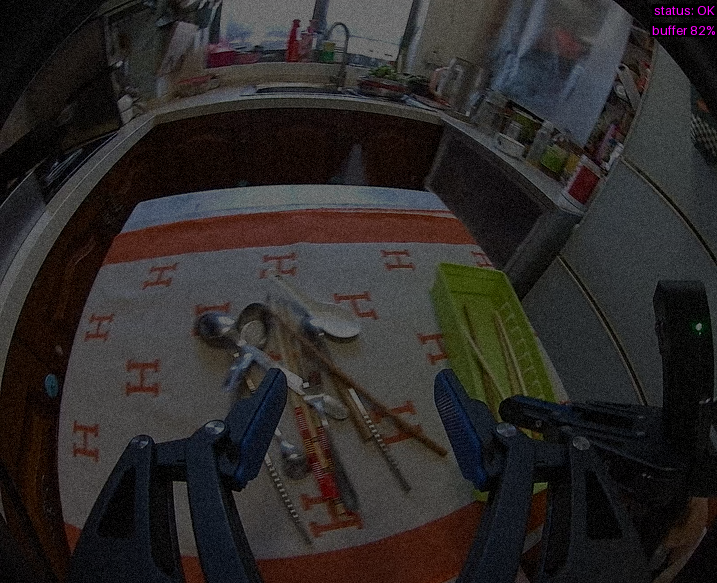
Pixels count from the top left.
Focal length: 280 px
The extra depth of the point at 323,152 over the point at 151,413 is seventy-one centimetres.
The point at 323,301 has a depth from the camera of thirty-three centimetres.
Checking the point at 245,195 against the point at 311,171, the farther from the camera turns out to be the point at 311,171.
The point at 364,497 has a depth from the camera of twenty centimetres.
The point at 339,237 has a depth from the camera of forty-two centimetres.
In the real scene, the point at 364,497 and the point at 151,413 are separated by twenty-two centimetres, point to point.
